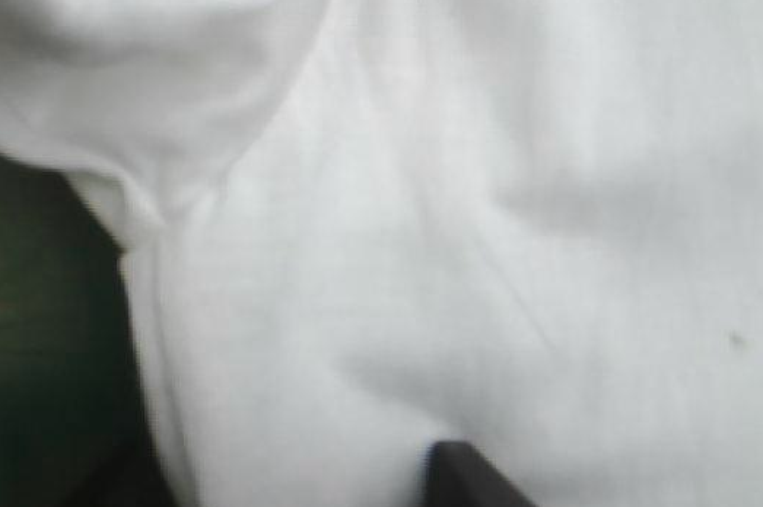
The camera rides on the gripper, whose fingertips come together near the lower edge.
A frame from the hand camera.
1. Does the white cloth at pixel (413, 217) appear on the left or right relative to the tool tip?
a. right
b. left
a.
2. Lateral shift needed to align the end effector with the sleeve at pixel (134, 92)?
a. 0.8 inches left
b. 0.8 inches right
a.
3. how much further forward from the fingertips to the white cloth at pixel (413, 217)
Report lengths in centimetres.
0.5 centimetres
